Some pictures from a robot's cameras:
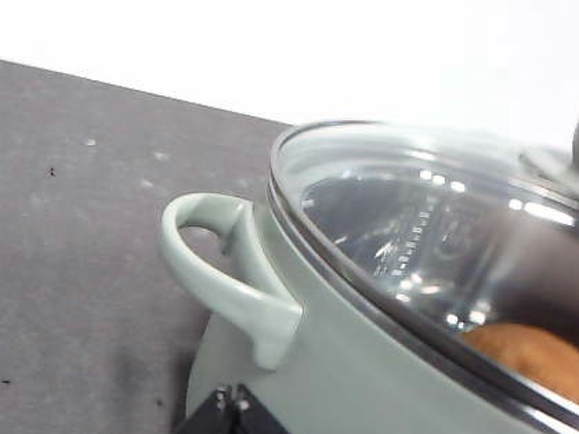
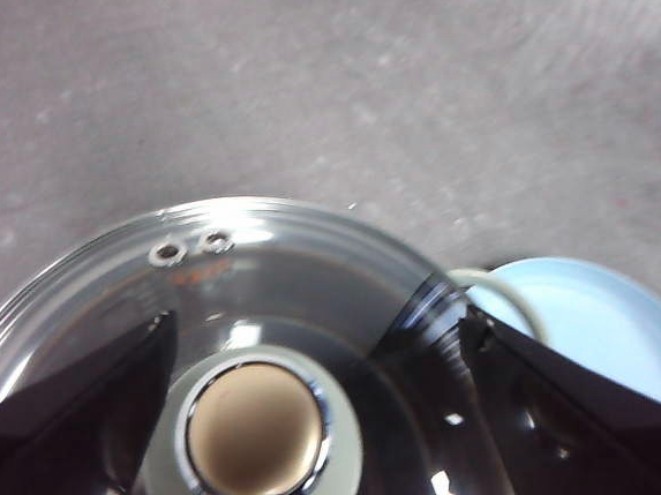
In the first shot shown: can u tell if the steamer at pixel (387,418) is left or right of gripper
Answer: Right.
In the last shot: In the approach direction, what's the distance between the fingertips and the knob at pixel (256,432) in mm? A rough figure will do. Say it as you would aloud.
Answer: Eighteen millimetres.
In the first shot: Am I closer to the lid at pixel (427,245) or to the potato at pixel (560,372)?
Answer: The potato.
